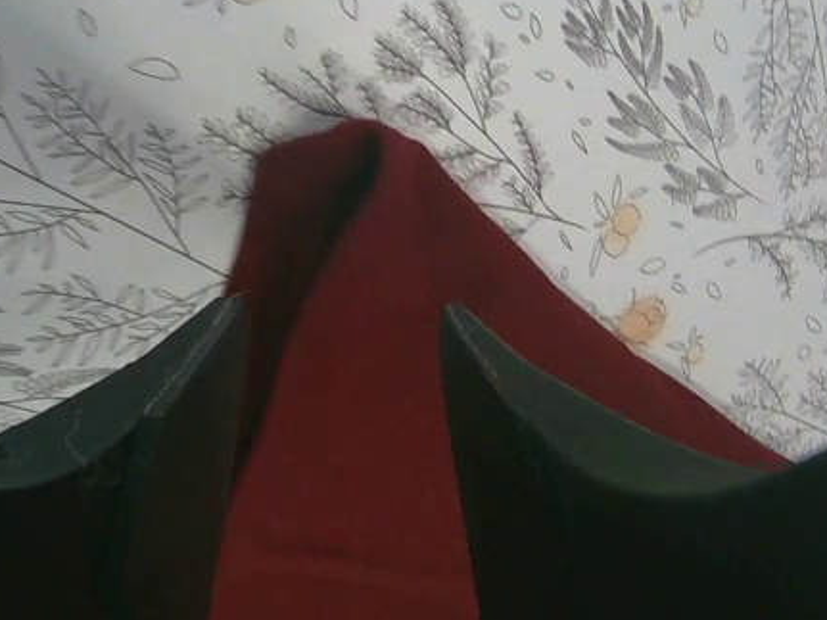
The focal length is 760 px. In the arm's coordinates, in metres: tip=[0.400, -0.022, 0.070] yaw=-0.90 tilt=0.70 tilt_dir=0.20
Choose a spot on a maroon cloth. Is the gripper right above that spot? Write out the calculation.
Maroon cloth: pixel (344, 574)
Going straight down, the gripper lands at: (265, 245)
Gap right in the picture: about 0.022 m
Gap up in the picture: about -0.108 m
Picture right, in the arm's axes = (cos(yaw), sin(yaw)) = (cos(-0.90), sin(-0.90)) = (0.622, -0.783)
Picture up, in the arm's axes = (-sin(yaw), cos(yaw)) = (0.783, 0.622)
Move = gap right * picture right + gap up * picture up = 0.022 * (0.622, -0.783) + (-0.108) * (0.783, 0.622) = (-0.071, -0.084) m
Goal = tip + move = (0.400, -0.022) + (-0.071, -0.084) = (0.329, -0.106) m
Distance to move = sqrt((-0.071)^2 + (-0.084)^2) = 0.110 m
Lined up (within 0.02 m)? 0.110 >= 0.02, so no
